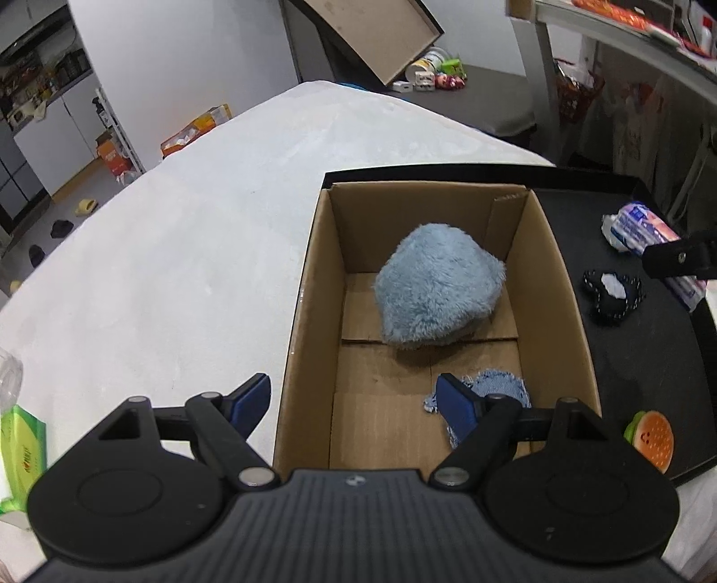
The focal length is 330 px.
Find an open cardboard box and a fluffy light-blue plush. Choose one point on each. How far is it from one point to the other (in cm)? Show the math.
Open cardboard box: pixel (556, 287), depth: about 16.8 cm
Fluffy light-blue plush: pixel (437, 287), depth: about 18.7 cm
Offset in the image plane: about 6.9 cm
Depth offset = 18.7 - 16.8 = 1.9 cm
Total distance = sqrt(offset in the image plane^2 + depth offset^2) = sqrt(6.9^2 + 1.9^2) = 7.2 cm
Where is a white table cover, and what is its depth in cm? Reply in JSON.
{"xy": [179, 269], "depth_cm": 34.8}
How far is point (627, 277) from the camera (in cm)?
23.7
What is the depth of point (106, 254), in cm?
40.2
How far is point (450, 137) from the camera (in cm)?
41.3
